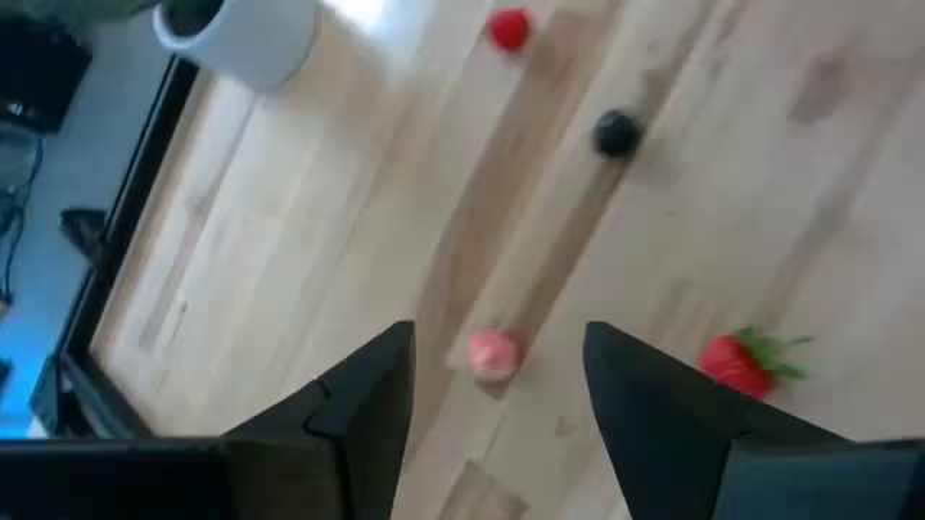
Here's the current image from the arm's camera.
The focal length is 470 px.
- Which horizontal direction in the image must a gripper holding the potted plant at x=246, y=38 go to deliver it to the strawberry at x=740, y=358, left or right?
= right
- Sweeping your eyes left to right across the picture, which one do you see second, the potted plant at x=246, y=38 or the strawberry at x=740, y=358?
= the strawberry
